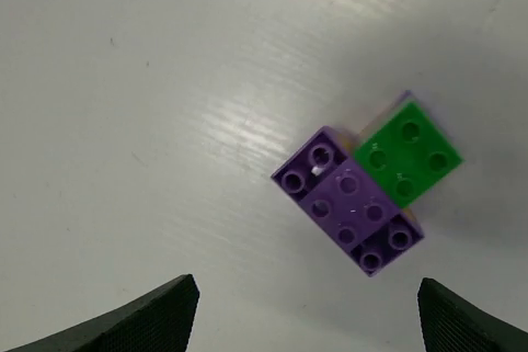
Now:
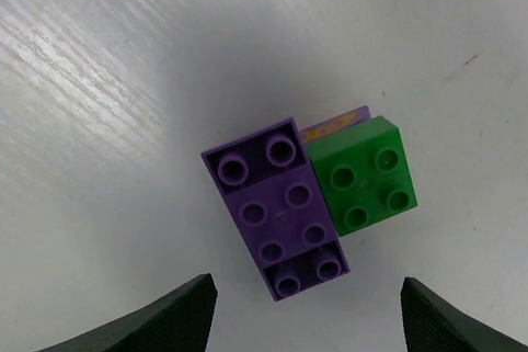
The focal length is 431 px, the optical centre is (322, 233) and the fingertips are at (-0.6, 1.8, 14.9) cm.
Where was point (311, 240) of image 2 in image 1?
[373, 218]
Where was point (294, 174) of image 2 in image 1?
[339, 169]
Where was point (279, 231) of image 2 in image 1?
[346, 217]
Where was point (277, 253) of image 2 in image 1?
[351, 236]
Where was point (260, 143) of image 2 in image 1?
[305, 154]
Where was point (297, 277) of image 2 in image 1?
[376, 252]
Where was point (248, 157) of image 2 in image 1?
[300, 168]
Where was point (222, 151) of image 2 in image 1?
[282, 171]
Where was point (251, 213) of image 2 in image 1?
[318, 209]
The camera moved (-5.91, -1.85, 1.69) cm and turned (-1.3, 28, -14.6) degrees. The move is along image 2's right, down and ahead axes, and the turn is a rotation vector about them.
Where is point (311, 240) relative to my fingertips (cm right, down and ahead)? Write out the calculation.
Match in image 1: (373, 218)
Lens distortion: small
Corrected for the turn = (373, 218) rotated by (1.3, -28, 14.6) degrees = (161, 193)
Shift in x = 161 − 311 = -150 px
Pixels from centre = 161 − 322 = -161 px
Depth = (focal length × move right − pixels from centre × move ahead) ÷ shift = (431 × (-5.91) − (-161) × 1.69) ÷ (-150) = (-2547.21 − (-272.09)) ÷ (-150) = -2275.12 ÷ (-150) = 15.2 cm
Right of the camera = (x − centre x) × depth ÷ focal length = (311 − 322) × 15.2 ÷ 431 = -0.4 cm
Down from the camera = (y − centre y) × depth ÷ focal length = (240 − 233) × 15.2 ÷ 431 = 0.2 cm
From the fingertips = (right, down, depth) − fingertips = (-0.4, 0.2, 15.2) − (-0.6, 1.8, 14.9) = (0.2, -1.6, 0.3) cm
Between the fingers? maybe
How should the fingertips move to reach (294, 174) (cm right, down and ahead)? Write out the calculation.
Match in image 1: (339, 169)
Lens distortion: small
Corrected for the turn = (339, 169) rotated by (1.3, -28, 14.6) degrees = (136, 130)
Shift in x = 136 − 294 = -158 px
Pixels from centre = 136 − 322 = -186 px
Depth = (focal length × move right − pixels from centre × move ahead) ÷ shift = (431 × (-5.91) − (-186) × 1.69) ÷ (-158) = (-2547.21 − (-314.34)) ÷ (-158) = -2232.87 ÷ (-158) = 14.1 cm
Right of the camera = (x − centre x) × depth ÷ focal length = (294 − 322) × 14.1 ÷ 431 = -0.9 cm
Down from the camera = (y − centre y) × depth ÷ focal length = (174 − 233) × 14.1 ÷ 431 = -1.9 cm
From the fingertips = (right, down, depth) − fingertips = (-0.9, -1.9, 14.1) − (-0.6, 1.8, 14.9) = (-0.3, -3.7, -0.8) cm
Between the fingers? no
